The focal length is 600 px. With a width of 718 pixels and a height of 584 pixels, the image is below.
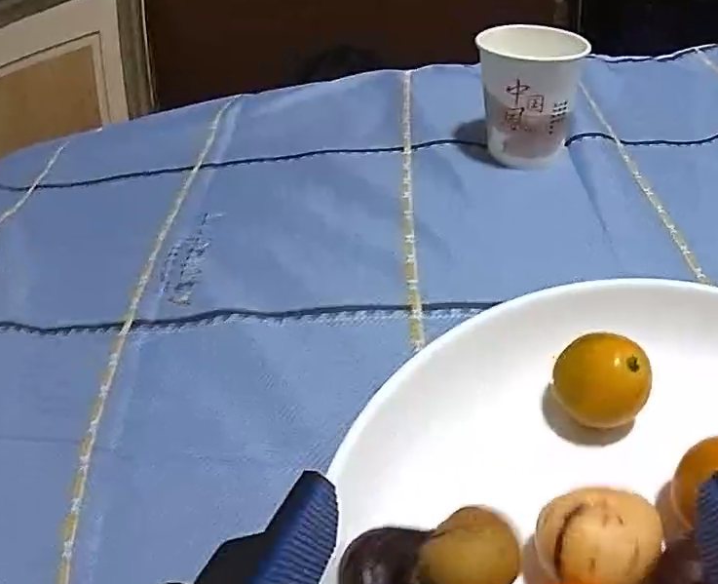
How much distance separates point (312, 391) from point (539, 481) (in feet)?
0.35

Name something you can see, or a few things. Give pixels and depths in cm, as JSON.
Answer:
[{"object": "white plate", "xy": [446, 390], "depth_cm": 21.6}, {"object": "paper cup", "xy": [531, 96], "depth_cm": 34.6}, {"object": "blue checked cloth", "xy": [134, 292], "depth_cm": 33.2}]

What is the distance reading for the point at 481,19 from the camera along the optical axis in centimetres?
112.3

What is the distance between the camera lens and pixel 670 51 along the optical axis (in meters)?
1.07

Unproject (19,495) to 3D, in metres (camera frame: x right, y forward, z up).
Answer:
(-0.163, 0.235, -0.087)

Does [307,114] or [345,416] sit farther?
[307,114]

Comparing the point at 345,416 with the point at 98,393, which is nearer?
the point at 345,416

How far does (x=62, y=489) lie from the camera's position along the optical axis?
23.7 cm

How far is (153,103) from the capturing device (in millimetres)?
1131

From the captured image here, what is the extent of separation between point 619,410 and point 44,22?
1265mm

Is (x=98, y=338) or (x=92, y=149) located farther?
(x=92, y=149)

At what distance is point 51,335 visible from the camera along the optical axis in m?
0.31

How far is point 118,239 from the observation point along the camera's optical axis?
37.6cm

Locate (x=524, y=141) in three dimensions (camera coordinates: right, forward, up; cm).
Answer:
(10.4, 37.0, 9.9)

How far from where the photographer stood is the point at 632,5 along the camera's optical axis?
1.03 m

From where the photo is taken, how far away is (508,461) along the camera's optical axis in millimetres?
209

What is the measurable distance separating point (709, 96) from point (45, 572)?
1.889 feet

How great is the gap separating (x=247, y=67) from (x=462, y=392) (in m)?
1.08
